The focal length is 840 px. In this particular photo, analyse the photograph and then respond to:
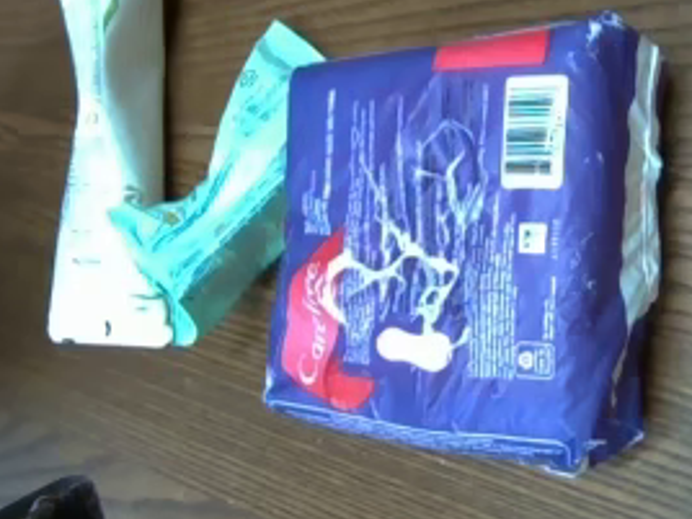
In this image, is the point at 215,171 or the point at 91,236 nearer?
the point at 215,171

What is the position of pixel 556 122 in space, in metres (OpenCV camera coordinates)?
(0.059, -0.038, 0.228)

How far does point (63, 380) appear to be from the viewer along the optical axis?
46.9cm

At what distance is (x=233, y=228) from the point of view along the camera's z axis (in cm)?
34.2

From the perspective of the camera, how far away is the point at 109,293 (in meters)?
0.386

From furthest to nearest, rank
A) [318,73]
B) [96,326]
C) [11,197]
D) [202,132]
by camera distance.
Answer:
[11,197] > [202,132] > [96,326] > [318,73]

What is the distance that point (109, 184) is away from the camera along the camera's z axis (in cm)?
39.5

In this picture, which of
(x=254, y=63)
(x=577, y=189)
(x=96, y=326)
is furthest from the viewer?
(x=96, y=326)

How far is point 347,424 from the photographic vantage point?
275 millimetres

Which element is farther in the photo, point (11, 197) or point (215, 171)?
point (11, 197)

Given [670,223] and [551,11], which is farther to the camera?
[551,11]

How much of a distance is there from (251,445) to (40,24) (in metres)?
0.296

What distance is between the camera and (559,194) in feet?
0.741

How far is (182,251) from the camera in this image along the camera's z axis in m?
0.349

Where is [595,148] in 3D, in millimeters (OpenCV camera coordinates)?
(69, -31, 223)

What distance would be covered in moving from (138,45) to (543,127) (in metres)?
0.250

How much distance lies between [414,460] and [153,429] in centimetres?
15.1

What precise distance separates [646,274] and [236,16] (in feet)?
0.832

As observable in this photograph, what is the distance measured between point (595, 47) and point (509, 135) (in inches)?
1.37

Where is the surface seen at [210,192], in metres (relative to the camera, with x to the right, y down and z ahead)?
(-0.052, -0.027, 0.346)

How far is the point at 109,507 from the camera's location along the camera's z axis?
17.11 inches

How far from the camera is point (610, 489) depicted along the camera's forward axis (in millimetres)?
271

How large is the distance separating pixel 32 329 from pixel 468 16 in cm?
30.2
